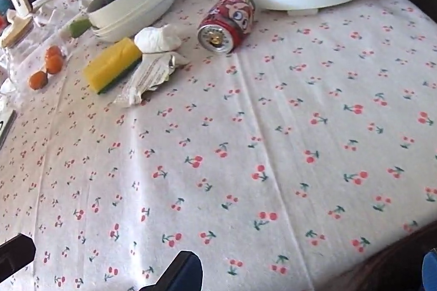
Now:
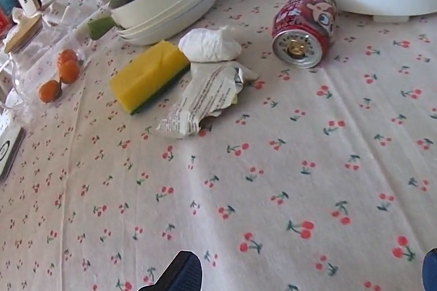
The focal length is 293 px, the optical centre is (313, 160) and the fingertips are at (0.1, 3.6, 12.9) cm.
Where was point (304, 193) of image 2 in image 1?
[201, 138]
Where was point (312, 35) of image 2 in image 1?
[225, 28]
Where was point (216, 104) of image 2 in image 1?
[154, 82]
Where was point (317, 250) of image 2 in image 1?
[201, 175]
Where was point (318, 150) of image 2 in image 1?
[217, 110]
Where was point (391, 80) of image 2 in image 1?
[285, 58]
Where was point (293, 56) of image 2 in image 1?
[214, 45]
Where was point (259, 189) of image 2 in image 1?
[173, 137]
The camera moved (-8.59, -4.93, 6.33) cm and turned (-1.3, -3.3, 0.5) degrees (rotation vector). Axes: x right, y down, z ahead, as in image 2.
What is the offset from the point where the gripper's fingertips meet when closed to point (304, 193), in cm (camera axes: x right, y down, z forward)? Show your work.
Match in image 1: (201, 138)
Lens distortion: too large to triangulate
Depth ~ 21.1 cm
Right of the camera = (x - centre x) * depth / focal length = (304 - 313) * 21.1 / 293 = -0.6 cm
Down from the camera = (y - centre y) * depth / focal length = (193 - 160) * 21.1 / 293 = 2.4 cm
Offset = (right, down, depth) - fingertips = (-0.6, 2.4, 21.1) - (0.1, 3.6, 12.9) = (-0.7, -1.2, 8.2) cm
Between the fingers? no
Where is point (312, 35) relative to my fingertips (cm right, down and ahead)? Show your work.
Match in image 1: (225, 28)
Lens distortion: too large to triangulate
Depth ~ 23.7 cm
Right of the camera ~ 0.0 cm
Down from the camera ~ -10.8 cm
Offset = (right, down, depth) - fingertips = (0.0, -10.8, 23.7) - (0.1, 3.6, 12.9) = (-0.1, -14.4, 10.8) cm
Between the fingers? no
